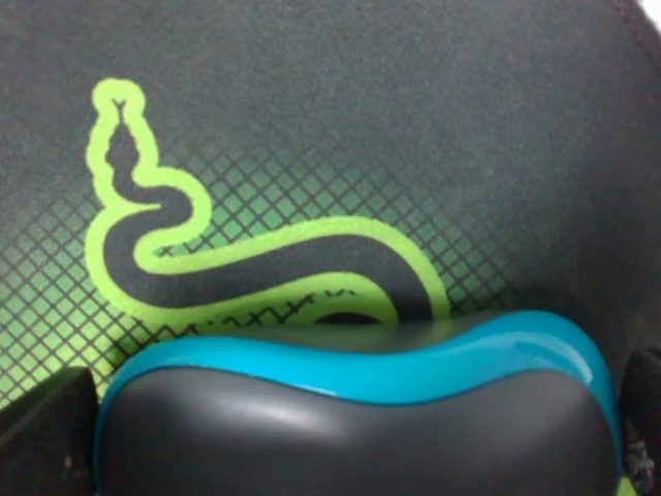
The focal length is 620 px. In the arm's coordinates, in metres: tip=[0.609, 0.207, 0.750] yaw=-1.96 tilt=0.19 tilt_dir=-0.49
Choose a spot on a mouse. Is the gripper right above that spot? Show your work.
Mouse: at (362, 414)
Where the gripper would land: (354, 404)
Gap right in the image ≈ 0.000 m
Gap up in the image ≈ 0.011 m
Image right, in the arm's axes = (cos(yaw), sin(yaw)) = (cos(-1.96), sin(-1.96)) = (-0.379, -0.925)
Image up, in the arm's axes = (-sin(yaw), cos(yaw)) = (0.925, -0.379)
Move = gap right × image right + gap up × image up = 0.000 × (-0.379, -0.925) + 0.011 × (0.925, -0.379) = (0.010, -0.004) m
Target = tip + move = (0.609, 0.207) + (0.010, -0.004) = (0.619, 0.203) m
Length of the move = √(0.010² + (-0.004)²) = 0.011 m
Lined up (within 0.02 m)? 0.011 < 0.02, so yes
